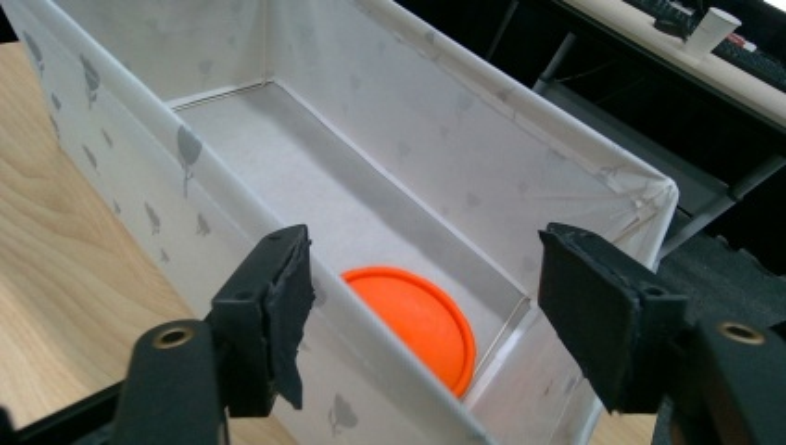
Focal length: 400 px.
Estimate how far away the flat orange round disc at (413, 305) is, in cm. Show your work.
True size ~ 12.8 cm
Opposite edges: (376, 267), (474, 369)
Apparent size = sqrt((474 - 376)**2 + (369 - 267)**2) = 141 px
Distance = focal length * true size / apparent size = 400 * 12.8 / 141 = 36.3 cm
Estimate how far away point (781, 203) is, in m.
1.762
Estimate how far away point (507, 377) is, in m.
0.354
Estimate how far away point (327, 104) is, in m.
0.520
